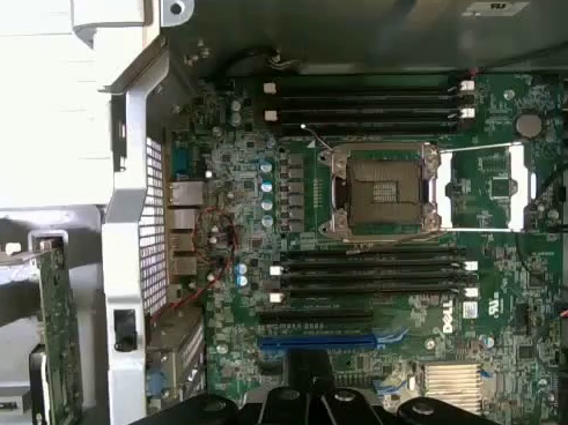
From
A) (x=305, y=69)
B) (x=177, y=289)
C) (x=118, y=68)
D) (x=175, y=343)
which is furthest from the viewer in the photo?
(x=305, y=69)

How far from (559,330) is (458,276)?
99 millimetres

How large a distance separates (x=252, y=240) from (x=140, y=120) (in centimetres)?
16.1

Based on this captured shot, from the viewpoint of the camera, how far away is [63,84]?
1.201ft

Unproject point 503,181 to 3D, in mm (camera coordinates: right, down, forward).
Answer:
(176, -24, 370)

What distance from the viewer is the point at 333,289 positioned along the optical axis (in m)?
0.360

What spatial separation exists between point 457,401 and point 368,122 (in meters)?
0.234

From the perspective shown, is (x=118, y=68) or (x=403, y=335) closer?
(x=118, y=68)

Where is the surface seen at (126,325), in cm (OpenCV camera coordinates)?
(-7.3, 5.2, 20.6)

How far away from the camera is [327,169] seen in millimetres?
364

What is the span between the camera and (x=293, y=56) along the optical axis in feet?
1.088

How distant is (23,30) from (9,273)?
0.196m

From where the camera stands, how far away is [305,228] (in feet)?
1.191

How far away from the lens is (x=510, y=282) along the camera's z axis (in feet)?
1.209

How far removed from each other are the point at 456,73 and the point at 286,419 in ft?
1.102

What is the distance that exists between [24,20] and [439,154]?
347 mm

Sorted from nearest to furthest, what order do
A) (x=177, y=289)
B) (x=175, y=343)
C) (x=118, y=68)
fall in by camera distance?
(x=118, y=68), (x=175, y=343), (x=177, y=289)

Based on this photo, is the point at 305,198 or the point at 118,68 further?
the point at 305,198

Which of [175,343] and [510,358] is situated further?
[510,358]

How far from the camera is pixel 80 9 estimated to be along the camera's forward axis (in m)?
0.208

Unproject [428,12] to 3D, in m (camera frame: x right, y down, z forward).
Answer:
(0.081, -0.113, 0.263)

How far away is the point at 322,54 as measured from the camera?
33.2cm

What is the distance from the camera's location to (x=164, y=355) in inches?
9.63
